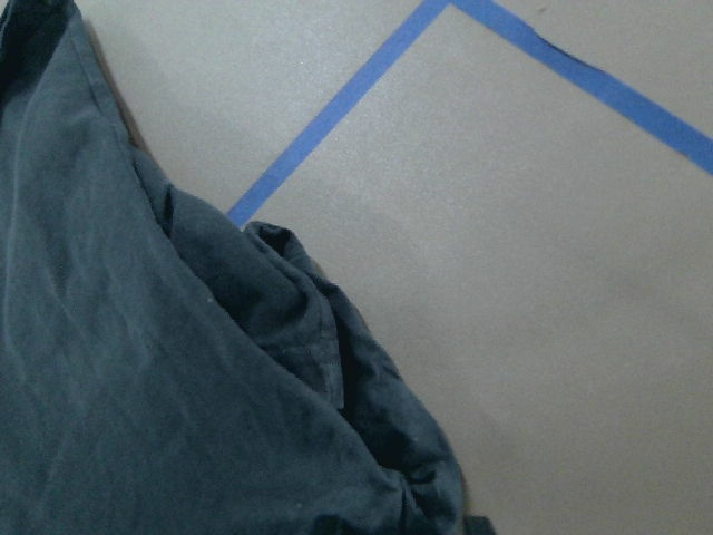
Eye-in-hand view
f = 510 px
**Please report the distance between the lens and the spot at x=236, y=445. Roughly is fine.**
That's 17 centimetres.

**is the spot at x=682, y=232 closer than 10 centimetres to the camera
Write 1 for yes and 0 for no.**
0

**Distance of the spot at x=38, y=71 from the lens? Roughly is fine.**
25 centimetres.

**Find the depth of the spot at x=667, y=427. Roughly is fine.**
That's 16 centimetres.

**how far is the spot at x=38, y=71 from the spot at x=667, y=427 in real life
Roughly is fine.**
Looks like 30 centimetres.

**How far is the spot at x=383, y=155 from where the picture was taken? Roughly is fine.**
About 21 centimetres from the camera.

